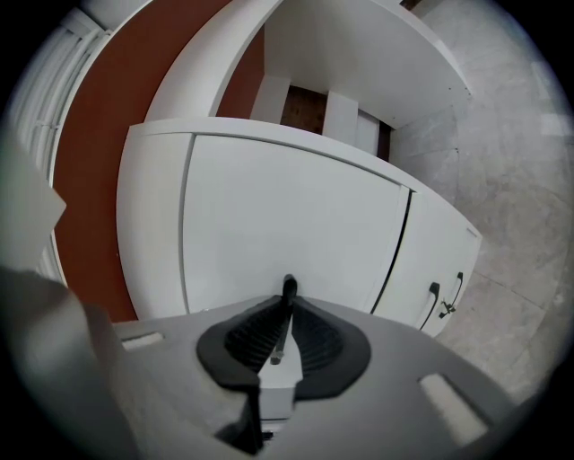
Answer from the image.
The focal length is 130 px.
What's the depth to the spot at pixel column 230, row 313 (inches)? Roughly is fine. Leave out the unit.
3

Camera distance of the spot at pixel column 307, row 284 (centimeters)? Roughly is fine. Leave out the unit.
11

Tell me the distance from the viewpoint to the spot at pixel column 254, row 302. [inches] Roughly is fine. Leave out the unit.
4

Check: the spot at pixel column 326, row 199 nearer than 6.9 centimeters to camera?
no

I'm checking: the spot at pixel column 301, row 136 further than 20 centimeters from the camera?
no

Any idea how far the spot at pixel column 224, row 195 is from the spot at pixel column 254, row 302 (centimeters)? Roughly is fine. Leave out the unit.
8

